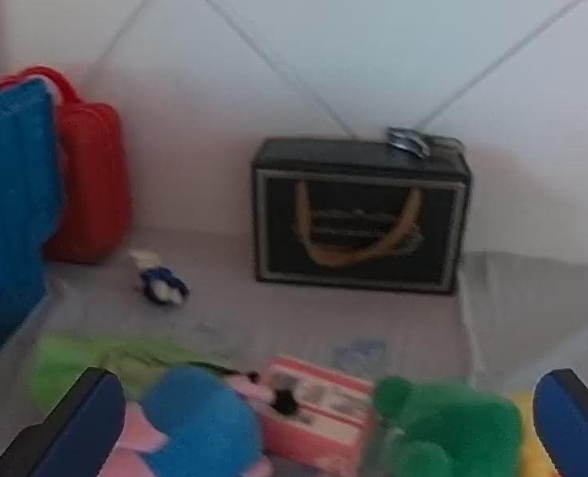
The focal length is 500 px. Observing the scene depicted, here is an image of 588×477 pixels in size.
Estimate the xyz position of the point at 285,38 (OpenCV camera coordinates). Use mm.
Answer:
(-15, -276, 646)

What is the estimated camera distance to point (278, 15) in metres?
0.63

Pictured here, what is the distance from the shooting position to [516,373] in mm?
505

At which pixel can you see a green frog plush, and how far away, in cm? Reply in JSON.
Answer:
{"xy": [449, 438], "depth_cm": 32.9}

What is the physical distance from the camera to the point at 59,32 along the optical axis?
69.6cm

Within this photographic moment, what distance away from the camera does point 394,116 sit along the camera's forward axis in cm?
66.9

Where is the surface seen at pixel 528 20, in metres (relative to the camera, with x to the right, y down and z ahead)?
(0.311, -0.294, 0.568)

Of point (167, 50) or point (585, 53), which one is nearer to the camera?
point (585, 53)

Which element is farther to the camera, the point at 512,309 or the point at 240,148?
the point at 240,148

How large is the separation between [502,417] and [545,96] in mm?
473

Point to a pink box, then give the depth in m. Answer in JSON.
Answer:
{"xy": [320, 422], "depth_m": 0.403}

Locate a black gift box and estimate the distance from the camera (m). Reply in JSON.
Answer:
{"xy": [360, 218], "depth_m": 0.608}

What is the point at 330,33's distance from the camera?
63.2cm

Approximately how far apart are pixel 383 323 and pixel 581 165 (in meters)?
0.38

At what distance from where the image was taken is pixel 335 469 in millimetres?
401

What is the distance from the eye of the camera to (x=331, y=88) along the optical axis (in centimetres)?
66.7

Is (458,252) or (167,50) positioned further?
(167,50)

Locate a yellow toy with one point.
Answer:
(537, 462)

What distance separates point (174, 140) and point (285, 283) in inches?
11.21

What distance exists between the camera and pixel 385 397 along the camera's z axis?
395mm

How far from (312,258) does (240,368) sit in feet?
0.60
